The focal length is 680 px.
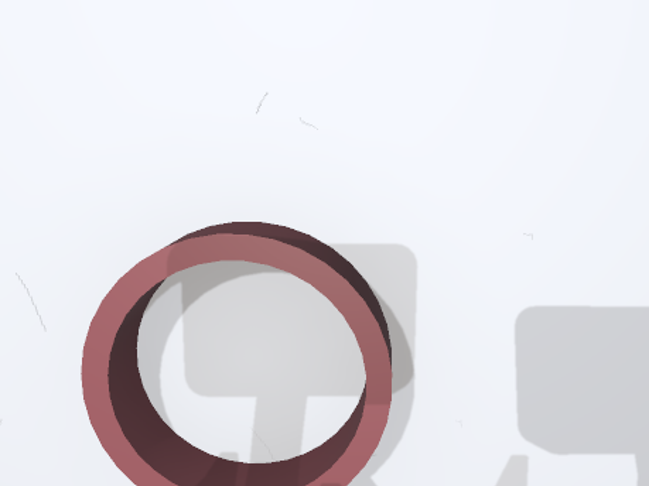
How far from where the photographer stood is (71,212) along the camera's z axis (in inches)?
8.87

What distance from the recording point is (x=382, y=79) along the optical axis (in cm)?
20.9

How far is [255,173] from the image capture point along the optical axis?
0.715 feet

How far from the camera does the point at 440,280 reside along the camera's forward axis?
219 millimetres

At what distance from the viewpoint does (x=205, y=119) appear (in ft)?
0.710

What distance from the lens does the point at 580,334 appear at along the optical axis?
21.8 centimetres

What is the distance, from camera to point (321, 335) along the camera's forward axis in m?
0.225

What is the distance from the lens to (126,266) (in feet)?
0.744

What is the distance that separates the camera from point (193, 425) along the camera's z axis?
0.235 meters
